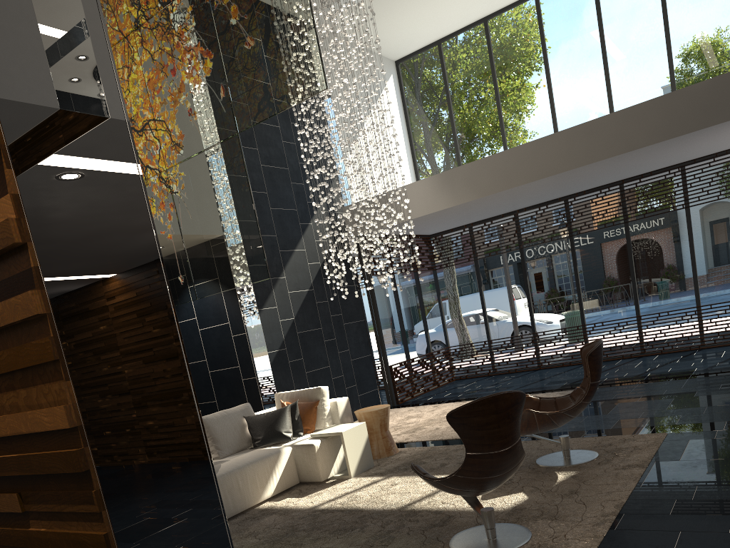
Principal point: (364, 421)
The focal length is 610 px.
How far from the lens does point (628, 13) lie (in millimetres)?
9075

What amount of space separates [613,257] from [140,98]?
8.96 metres

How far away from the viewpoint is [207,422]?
595 cm

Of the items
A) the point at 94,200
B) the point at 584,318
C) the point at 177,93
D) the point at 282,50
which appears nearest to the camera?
the point at 94,200

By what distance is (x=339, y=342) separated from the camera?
9.21 m

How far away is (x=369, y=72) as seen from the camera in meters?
10.5

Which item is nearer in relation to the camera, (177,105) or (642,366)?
(177,105)

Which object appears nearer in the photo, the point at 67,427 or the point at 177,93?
the point at 67,427

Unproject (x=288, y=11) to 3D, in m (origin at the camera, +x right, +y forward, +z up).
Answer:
(-0.27, 2.16, 1.44)

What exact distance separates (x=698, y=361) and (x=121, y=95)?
879 cm

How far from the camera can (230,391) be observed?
26.4 feet

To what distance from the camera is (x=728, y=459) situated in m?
4.26

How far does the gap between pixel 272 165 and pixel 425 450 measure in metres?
4.59

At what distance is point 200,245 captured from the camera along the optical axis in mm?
2665

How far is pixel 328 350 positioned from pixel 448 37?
6.10 metres

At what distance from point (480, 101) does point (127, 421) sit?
36.0 feet

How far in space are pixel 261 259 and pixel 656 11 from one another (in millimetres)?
9485

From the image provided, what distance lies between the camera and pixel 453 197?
8.81 m

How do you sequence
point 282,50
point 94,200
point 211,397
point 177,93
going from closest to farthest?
point 94,200 < point 282,50 < point 177,93 < point 211,397

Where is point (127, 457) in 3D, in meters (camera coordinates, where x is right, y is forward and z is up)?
(-0.53, 1.36, -0.08)

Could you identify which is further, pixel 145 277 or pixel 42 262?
pixel 145 277

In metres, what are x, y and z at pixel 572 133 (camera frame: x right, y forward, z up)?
(2.61, 7.76, 3.63)

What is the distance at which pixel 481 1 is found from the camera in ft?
31.5
